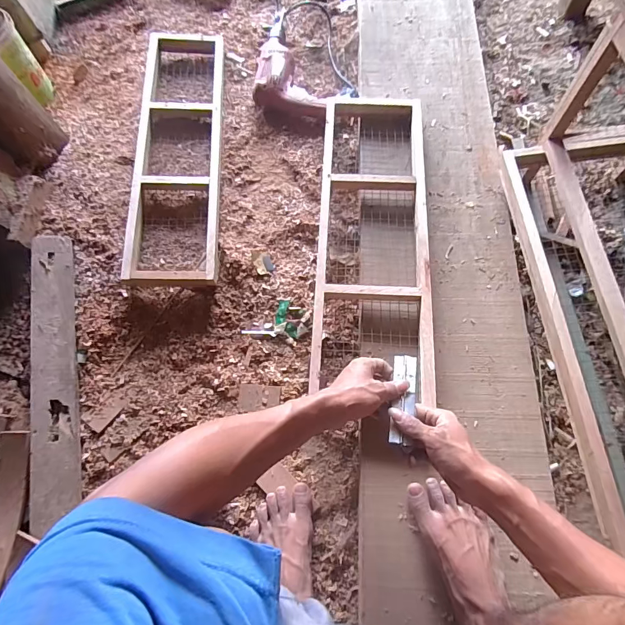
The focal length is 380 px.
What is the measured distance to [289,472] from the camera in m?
0.618

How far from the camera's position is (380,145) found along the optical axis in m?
0.788

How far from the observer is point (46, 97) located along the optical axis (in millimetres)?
903

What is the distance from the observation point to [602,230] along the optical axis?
0.771 metres

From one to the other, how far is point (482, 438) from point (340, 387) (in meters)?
0.293

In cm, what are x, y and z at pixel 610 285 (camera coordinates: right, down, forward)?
(44.2, -4.0, 57.0)

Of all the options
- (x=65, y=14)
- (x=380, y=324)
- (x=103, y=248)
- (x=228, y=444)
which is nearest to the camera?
(x=228, y=444)

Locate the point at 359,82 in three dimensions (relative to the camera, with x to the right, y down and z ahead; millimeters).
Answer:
(107, -519, 869)

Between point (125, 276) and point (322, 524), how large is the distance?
1.730ft

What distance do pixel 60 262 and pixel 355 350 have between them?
56.3cm

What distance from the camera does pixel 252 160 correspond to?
0.829 metres

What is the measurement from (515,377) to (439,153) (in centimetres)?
46.1

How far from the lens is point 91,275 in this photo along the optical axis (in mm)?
719

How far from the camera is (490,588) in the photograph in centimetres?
46.6

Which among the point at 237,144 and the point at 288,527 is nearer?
the point at 288,527

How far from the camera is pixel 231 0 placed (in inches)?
40.91

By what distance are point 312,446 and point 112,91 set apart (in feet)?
2.956

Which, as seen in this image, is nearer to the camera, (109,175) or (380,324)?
(380,324)

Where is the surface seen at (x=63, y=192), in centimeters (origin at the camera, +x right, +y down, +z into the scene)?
(-48.9, -23.5, 75.6)

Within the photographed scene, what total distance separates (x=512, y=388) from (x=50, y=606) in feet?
2.022

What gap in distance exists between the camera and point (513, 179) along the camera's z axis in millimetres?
682

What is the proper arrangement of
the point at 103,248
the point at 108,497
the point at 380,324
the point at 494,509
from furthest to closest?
the point at 103,248
the point at 380,324
the point at 494,509
the point at 108,497

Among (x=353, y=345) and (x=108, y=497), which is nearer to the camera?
(x=108, y=497)
